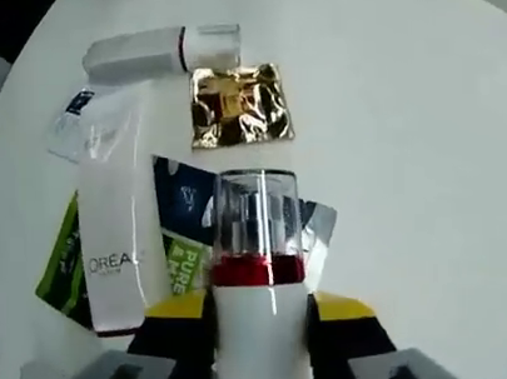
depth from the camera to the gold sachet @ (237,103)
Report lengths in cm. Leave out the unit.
16.8
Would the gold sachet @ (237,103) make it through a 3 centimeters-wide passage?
No.
